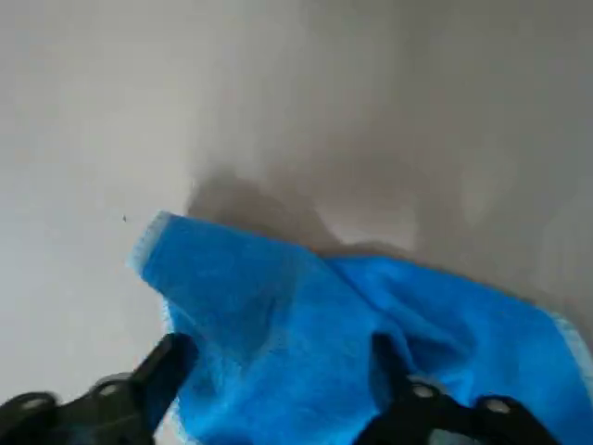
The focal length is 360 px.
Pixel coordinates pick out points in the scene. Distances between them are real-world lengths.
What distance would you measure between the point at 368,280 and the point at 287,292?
3.4cm

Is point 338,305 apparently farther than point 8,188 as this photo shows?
No

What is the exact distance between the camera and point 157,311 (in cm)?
18.5

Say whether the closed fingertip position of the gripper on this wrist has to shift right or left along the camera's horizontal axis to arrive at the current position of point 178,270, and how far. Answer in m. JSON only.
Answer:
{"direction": "left", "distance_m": 0.039}

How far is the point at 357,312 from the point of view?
14.7 cm

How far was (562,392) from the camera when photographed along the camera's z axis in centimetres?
14.8

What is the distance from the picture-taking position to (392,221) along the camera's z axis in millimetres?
146

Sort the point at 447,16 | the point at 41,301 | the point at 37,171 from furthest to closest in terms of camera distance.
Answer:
the point at 41,301 > the point at 37,171 > the point at 447,16

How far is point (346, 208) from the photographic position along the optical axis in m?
0.148

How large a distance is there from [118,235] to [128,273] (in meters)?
0.020

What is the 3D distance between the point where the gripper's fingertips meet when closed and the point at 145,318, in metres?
0.079

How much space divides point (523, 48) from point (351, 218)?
8.3cm

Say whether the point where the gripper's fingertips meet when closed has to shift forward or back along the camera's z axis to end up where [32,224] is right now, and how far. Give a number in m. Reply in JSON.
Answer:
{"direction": "forward", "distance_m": 0.025}

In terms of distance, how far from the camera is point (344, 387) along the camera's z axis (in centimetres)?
14.7

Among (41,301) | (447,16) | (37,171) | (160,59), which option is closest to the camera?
(447,16)

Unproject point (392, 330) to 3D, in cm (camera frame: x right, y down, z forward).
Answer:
(3.9, 4.2, 14.7)

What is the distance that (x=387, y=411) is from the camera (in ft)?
0.285

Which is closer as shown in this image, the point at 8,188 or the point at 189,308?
the point at 189,308

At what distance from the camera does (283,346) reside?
0.479ft

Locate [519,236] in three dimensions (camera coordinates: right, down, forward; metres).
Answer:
(0.086, 0.004, 0.139)

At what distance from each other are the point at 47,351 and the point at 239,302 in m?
0.147

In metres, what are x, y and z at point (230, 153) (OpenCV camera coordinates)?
(-0.028, -0.031, 0.149)

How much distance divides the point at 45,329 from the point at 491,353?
0.232 meters

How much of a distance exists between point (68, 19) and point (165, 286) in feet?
0.374

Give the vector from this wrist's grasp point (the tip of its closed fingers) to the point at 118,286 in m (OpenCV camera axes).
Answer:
(-0.084, -0.021, 0.028)

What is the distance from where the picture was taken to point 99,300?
190 mm
